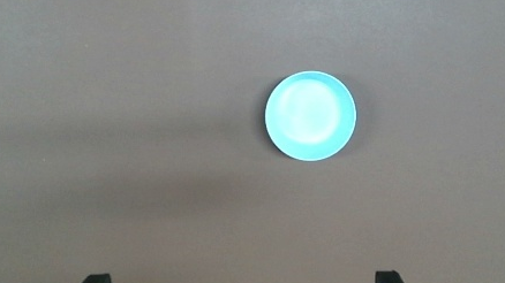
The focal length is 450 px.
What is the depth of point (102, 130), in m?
0.63
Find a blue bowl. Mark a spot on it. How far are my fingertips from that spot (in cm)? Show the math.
Where the fingertips would meet: pixel (244, 280), depth ≈ 16.4 cm
Blue bowl: pixel (310, 107), depth ≈ 62.0 cm
Forward = object depth − fingertip depth = 62.0 − 16.4 = 45.6 cm
Right of the fingertips ≈ 6.2 cm
Down from the fingertips ≈ -7.4 cm
Total distance = √(forward² + right² + down²) = √(45.6² + 6.2² + (-7.4)²) = 46.6 cm
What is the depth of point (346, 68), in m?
0.62
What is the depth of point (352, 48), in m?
0.62
